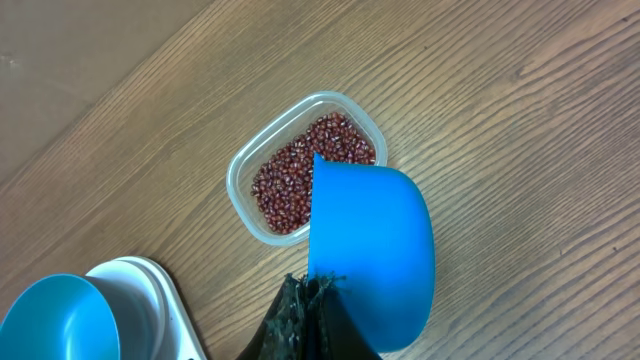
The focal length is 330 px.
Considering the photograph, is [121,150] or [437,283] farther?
[121,150]

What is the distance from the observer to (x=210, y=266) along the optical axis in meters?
0.40

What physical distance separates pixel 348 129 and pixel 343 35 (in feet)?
0.49

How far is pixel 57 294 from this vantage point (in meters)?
0.36

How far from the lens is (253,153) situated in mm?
344

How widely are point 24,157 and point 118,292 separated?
354 millimetres

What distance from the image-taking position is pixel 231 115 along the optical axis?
17.25 inches

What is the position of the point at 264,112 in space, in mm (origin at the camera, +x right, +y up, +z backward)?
(-69, 86, -425)

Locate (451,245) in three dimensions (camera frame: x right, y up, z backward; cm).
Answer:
(13.8, -6.9, -33.4)

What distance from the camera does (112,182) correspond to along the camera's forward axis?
472mm

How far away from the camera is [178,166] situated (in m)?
0.45

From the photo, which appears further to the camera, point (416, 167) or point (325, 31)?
point (325, 31)

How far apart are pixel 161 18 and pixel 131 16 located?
4.0 centimetres

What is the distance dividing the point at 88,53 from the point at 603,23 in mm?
631

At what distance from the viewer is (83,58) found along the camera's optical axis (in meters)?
0.45

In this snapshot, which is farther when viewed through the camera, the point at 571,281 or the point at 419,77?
the point at 419,77

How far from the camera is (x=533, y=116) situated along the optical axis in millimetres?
337
